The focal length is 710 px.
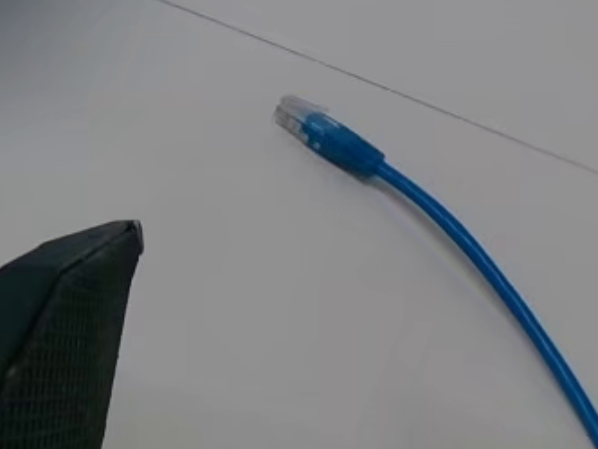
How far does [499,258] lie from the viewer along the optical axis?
0.753ft

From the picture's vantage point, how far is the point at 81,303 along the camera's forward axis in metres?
0.080

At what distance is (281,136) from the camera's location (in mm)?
244

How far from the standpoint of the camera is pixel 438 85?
289mm

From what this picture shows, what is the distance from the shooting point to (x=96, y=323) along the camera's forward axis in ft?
0.277

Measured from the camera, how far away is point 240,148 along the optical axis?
0.774 feet

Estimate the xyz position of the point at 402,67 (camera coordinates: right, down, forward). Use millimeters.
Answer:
(43, -65, 291)

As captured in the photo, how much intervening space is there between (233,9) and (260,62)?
33mm

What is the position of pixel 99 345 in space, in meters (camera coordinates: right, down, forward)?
(-0.024, 0.014, 0.086)

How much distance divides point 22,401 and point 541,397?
16.4 centimetres

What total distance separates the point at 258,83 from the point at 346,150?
50 millimetres

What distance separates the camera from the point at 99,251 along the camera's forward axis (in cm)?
8.7

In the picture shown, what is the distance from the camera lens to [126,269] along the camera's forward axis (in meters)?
0.097

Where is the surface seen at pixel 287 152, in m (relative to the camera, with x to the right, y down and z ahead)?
(-0.004, -0.025, 0.241)

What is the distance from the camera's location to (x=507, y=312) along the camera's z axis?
21.5 centimetres

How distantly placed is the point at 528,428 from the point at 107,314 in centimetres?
13.9
